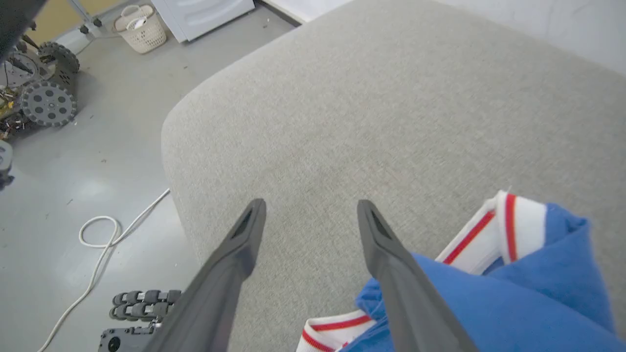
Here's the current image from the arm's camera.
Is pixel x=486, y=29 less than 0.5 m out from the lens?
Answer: Yes.
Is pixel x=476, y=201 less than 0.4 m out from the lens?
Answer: Yes.
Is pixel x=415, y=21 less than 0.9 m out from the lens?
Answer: Yes.
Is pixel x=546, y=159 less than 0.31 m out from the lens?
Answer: Yes.
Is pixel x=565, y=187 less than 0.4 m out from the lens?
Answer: Yes.
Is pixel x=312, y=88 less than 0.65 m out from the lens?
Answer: Yes.
